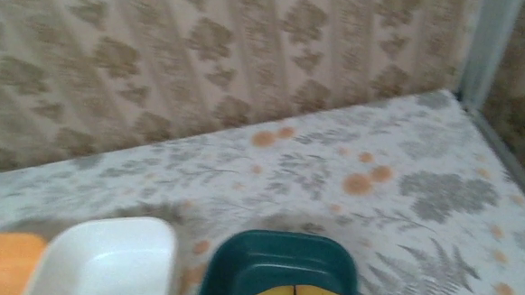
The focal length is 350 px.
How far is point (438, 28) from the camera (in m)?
0.557
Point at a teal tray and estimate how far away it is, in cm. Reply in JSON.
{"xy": [257, 261], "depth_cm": 43.9}
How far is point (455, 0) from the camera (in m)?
0.525
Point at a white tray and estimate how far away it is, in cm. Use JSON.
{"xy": [98, 290], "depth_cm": 44.7}
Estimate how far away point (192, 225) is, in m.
0.502
